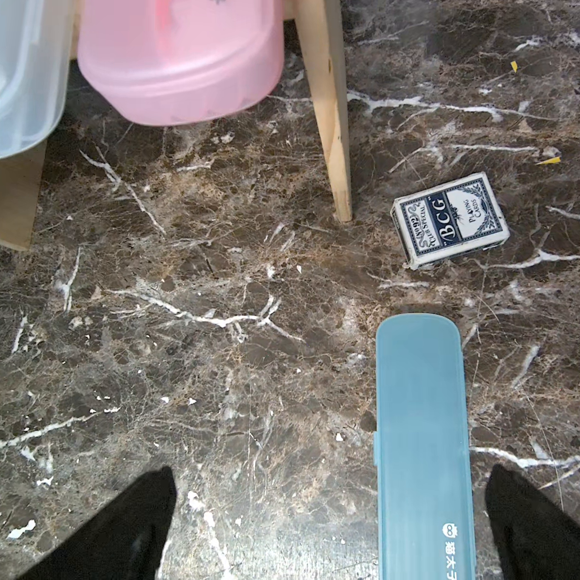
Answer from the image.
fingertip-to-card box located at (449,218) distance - 10.6 inches
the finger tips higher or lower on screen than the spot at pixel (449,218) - lower
